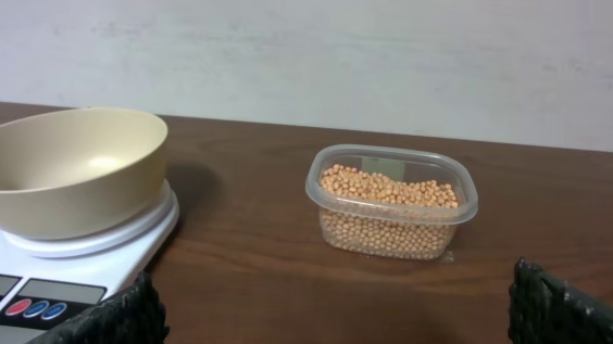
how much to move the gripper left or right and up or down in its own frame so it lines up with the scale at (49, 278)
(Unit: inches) 8.8 inches to the left and 4.6 inches down.
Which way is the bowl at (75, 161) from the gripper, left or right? Left.
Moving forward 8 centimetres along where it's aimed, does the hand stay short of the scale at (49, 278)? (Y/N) Y.
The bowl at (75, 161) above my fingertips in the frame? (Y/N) Y.
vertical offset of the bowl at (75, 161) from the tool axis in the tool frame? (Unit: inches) 2.5 inches down.
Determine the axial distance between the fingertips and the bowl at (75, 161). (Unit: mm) About 273 millimetres.
